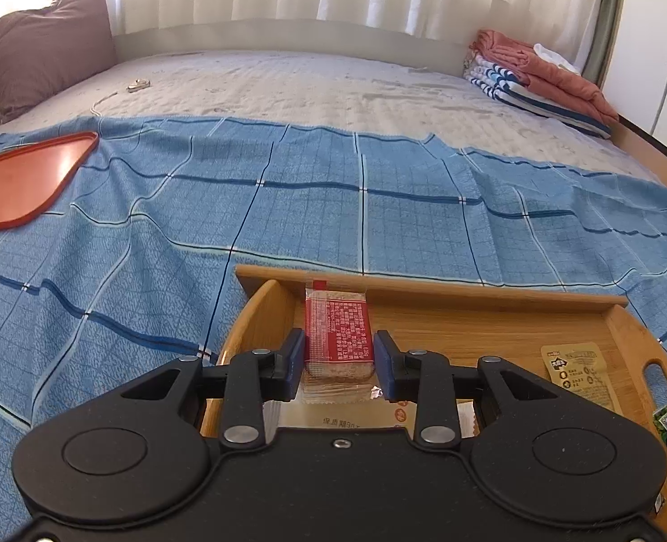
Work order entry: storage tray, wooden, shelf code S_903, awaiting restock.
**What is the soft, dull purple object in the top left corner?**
A pillow or cushion

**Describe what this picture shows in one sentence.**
A black gripper holds a small red-and-clear wrapped packet over a wooden tray on a bed partly covered by a blue checked cloth.

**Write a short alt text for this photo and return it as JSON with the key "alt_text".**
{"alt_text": "Black gripper holding a small wrapped packet above a wooden tray on a blue checked cloth"}

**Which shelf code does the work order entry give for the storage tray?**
The shelf code given for the storage tray is S_903.

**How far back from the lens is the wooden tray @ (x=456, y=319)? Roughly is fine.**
228 mm.

